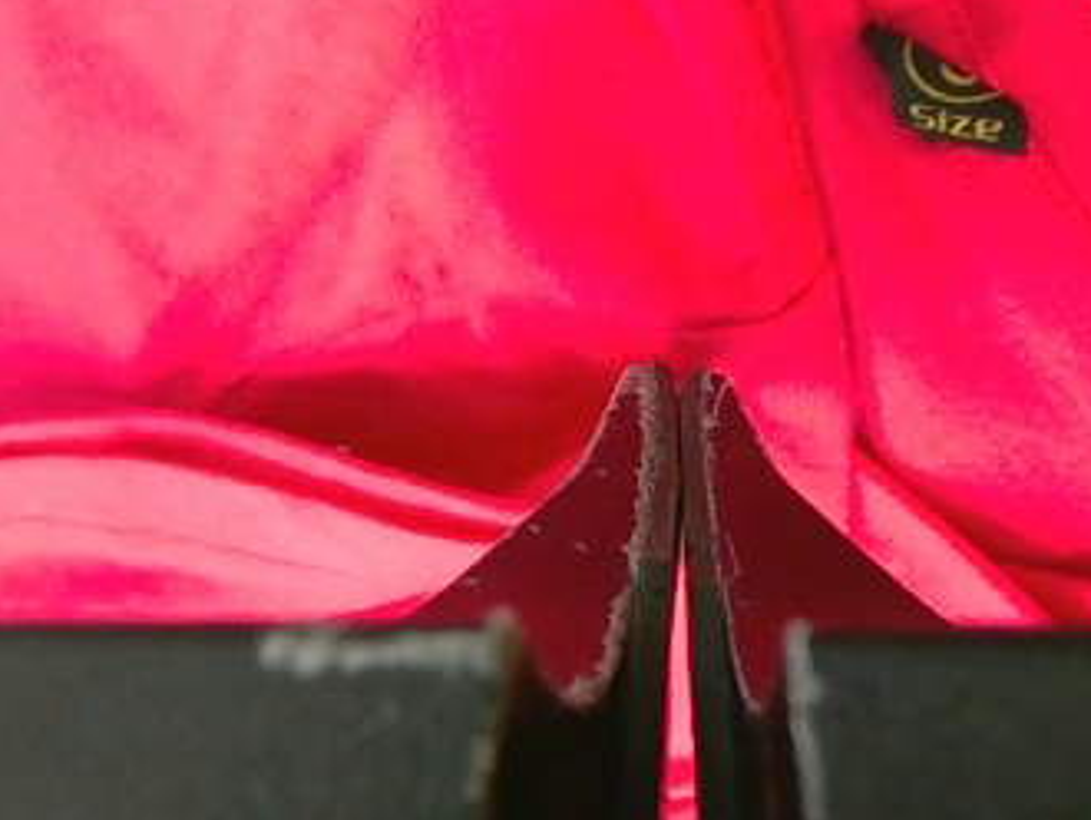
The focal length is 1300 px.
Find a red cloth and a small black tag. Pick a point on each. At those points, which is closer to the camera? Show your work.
Red cloth: at (213, 219), depth ~ 18.6 cm
Small black tag: at (940, 104), depth ~ 14.6 cm
Compare the depths: 14.6 < 18.6
Closer: small black tag
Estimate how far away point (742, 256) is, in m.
0.157
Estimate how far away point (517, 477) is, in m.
0.186
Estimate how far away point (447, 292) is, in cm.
16.9
